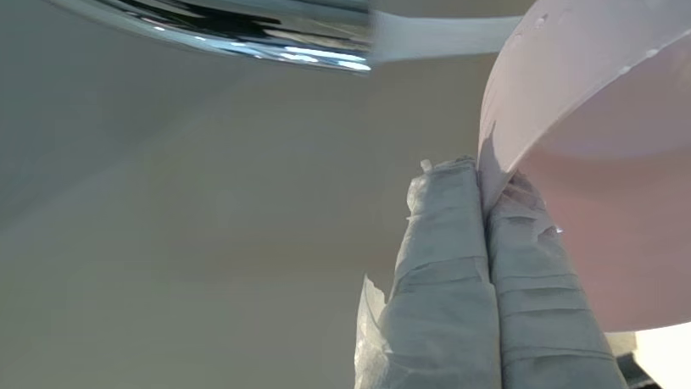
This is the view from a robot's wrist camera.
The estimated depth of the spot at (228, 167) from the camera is 490 millimeters.
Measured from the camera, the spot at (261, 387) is 523 millimeters away.
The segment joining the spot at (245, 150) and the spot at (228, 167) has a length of 21 millimeters.
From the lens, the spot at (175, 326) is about 511 millimeters away.
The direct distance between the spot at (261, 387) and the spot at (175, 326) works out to 96 millimeters.
